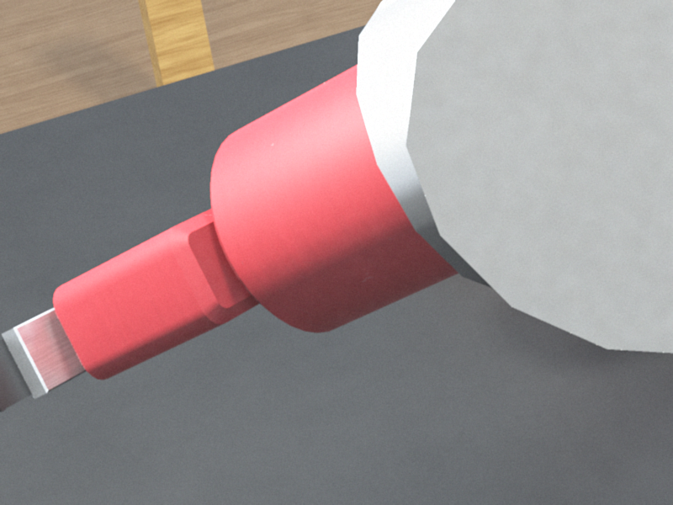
Where along the depth axis is point x=137, y=467, counting from the camera in cm? Tell me briefly. Roughly 80.5 centimetres from the viewpoint.
Where along the depth axis is point x=331, y=199, counting from the camera in cm? Tell me briefly. Roughly 50.9 centimetres from the viewpoint.
Where along the depth axis is point x=564, y=130, counting from the camera in cm? Tell me briefly. Roughly 43.7 centimetres from the viewpoint.
Where along the depth axis is point x=271, y=219, counting from the camera in cm? Tell me briefly. Roughly 52.0 centimetres from the viewpoint.
Where along the depth axis is point x=653, y=241, counting from the camera in cm? Tell me briefly. Roughly 44.6 centimetres from the viewpoint.
